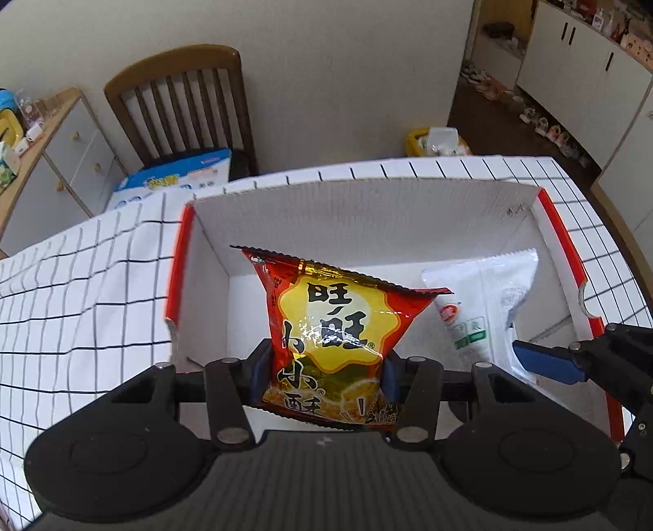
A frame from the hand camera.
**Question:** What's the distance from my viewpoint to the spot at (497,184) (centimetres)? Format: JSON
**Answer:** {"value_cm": 19.9}

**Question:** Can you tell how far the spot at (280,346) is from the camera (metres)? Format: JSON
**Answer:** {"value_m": 0.121}

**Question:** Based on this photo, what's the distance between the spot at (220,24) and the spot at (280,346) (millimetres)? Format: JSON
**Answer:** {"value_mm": 907}

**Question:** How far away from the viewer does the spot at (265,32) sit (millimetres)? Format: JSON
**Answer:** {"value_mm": 666}

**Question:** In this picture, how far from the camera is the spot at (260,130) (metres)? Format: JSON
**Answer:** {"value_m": 0.966}

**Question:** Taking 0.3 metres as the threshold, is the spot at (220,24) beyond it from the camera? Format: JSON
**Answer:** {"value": true}

